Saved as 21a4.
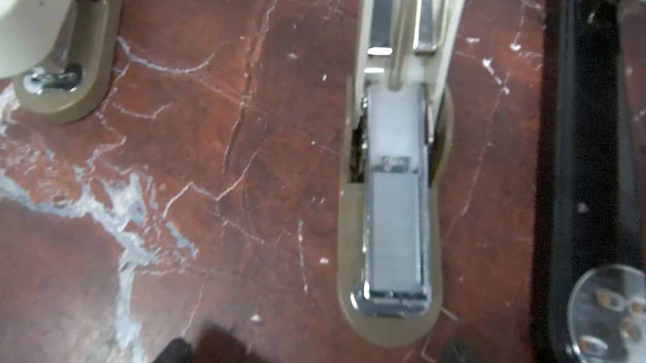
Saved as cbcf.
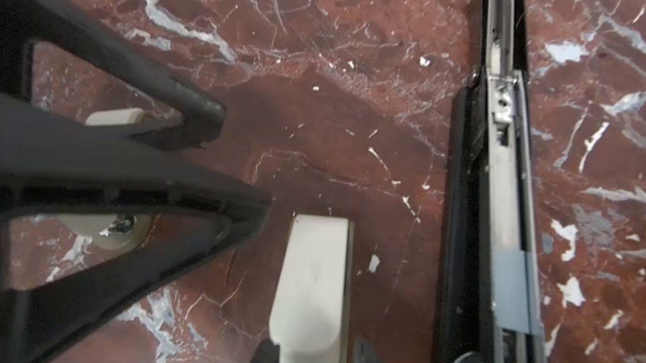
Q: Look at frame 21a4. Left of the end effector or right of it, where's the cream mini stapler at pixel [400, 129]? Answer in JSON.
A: {"value": "right"}
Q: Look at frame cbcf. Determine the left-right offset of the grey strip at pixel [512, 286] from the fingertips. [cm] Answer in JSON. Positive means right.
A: {"right_cm": 7.3}
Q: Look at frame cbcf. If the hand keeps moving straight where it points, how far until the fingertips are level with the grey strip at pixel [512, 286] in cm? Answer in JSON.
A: {"value_cm": 3.5}
